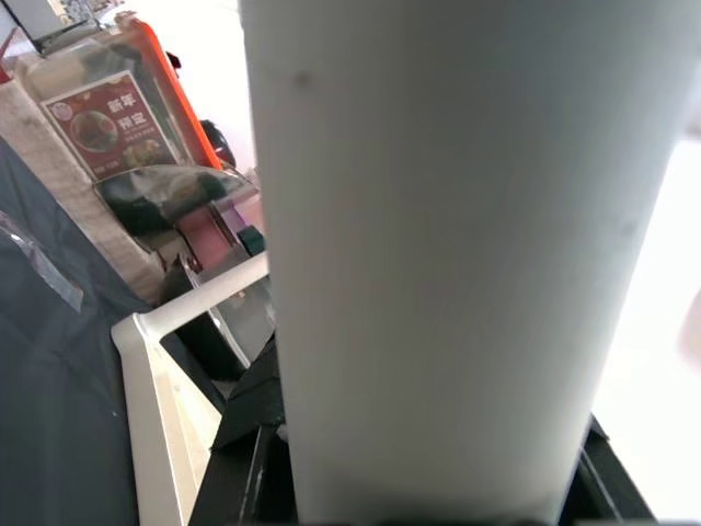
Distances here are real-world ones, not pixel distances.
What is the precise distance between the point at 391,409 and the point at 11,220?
1.869 feet

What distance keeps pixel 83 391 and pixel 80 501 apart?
0.409ft

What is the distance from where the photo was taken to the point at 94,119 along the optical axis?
3.169 ft

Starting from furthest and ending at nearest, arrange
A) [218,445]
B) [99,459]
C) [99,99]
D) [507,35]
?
[99,99], [99,459], [218,445], [507,35]

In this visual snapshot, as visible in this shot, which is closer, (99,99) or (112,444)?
(112,444)

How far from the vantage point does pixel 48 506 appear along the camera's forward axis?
12.06 inches

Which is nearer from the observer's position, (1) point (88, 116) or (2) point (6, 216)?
(2) point (6, 216)

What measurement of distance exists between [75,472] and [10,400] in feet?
0.258

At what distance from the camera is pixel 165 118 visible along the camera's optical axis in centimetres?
105.4

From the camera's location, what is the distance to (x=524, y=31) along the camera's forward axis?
39 millimetres

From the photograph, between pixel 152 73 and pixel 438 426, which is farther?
pixel 152 73

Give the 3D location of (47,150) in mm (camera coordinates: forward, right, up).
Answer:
(916, -640, 244)

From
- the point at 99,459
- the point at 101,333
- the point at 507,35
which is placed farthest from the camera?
the point at 101,333

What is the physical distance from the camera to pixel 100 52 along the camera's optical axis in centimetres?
95.4

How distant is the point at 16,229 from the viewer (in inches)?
18.84

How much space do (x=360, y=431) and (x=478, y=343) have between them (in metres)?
0.019

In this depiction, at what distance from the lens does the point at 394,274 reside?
48 mm

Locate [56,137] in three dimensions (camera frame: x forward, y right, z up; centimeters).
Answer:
(92.6, -62.9, 27.4)

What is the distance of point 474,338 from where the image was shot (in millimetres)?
49

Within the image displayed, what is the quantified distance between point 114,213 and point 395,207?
3.778ft

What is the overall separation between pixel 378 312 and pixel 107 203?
1136mm

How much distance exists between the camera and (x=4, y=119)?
85.7cm

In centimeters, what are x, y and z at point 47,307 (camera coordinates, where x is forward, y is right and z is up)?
(44.8, -31.2, -4.0)
